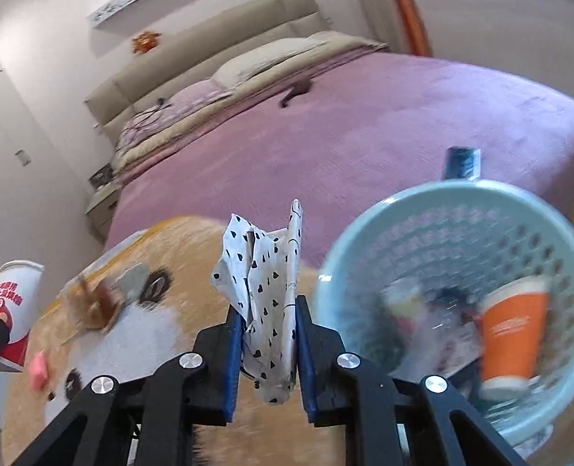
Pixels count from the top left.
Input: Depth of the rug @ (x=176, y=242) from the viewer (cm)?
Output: 35.6 centimetres.
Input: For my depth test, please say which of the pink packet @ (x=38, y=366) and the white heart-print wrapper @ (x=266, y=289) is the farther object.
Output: The pink packet.
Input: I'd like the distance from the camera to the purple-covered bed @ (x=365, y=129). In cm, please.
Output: 80.6 centimetres.
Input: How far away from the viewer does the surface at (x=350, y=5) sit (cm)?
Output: 188.5 centimetres.
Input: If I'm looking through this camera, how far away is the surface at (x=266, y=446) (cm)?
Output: 15.9 centimetres.
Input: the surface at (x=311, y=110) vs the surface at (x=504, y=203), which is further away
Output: The surface at (x=311, y=110).
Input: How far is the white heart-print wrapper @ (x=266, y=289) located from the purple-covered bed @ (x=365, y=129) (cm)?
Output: 80.6 centimetres.
